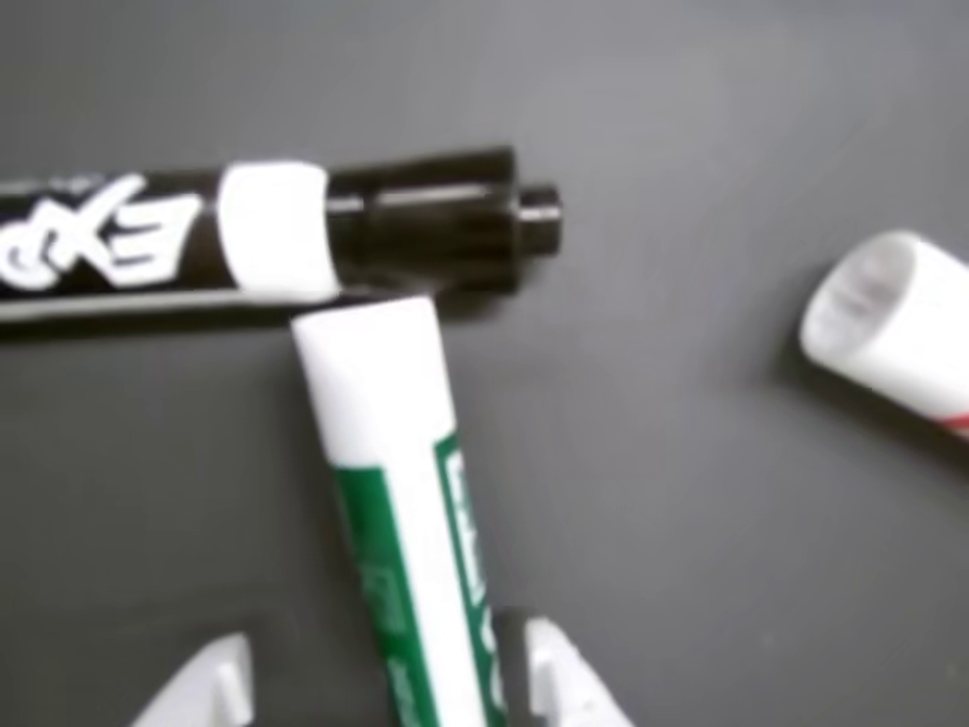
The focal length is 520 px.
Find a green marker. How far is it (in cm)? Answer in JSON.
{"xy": [398, 544], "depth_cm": 6.8}
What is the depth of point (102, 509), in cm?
8.4
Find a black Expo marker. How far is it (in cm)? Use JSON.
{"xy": [302, 229], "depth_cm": 6.1}
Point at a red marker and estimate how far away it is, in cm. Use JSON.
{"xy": [895, 324], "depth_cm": 5.9}
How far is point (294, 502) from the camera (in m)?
0.083
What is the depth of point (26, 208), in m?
0.061
